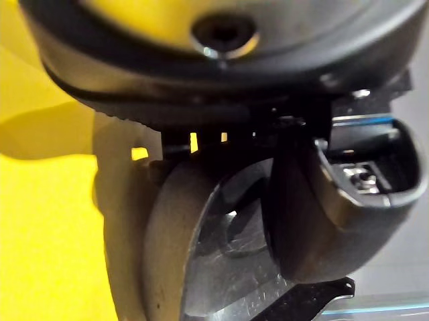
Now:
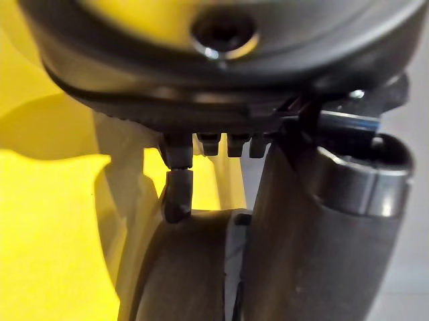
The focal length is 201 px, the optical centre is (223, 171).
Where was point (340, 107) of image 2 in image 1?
moved
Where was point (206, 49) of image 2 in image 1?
moved
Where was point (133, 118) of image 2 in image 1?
on the gripper
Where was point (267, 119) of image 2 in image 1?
on the gripper
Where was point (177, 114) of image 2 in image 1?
on the gripper
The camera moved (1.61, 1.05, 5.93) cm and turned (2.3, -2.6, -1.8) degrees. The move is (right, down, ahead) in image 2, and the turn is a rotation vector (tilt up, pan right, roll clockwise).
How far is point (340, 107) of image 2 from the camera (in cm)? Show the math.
In image 1: it moved, so can't triangulate
Estimated depth ~ 5.0 cm
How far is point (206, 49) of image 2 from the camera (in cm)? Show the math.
In image 1: it moved, so can't triangulate
Estimated depth ~ 4.3 cm
